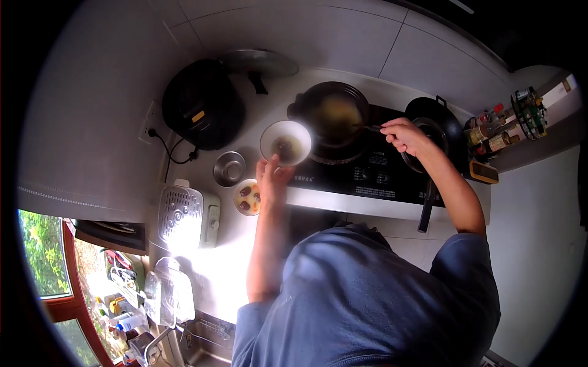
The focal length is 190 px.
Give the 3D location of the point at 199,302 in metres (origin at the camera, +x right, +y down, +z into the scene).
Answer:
(-0.529, 0.588, 0.667)

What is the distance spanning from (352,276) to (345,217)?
1.229 meters

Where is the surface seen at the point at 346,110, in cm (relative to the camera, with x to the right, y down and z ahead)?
(12.5, -23.3, 56.9)

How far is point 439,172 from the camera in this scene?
33.3 cm

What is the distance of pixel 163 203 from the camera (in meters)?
0.571

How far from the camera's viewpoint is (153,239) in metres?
0.551

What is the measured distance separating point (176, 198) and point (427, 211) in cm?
86.3

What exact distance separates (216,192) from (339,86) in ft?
1.921

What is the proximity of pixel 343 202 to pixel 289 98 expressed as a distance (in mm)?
497

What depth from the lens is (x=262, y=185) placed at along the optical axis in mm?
412

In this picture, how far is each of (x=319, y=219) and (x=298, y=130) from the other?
3.114 ft

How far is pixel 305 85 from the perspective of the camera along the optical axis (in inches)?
28.57

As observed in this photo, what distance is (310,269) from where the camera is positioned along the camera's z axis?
0.355 metres

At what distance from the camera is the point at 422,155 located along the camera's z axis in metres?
0.356

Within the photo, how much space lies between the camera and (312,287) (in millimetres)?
275

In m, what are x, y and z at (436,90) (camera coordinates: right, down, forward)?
(0.679, -0.483, 0.733)

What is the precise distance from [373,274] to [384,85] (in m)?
0.772

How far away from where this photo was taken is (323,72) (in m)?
0.696
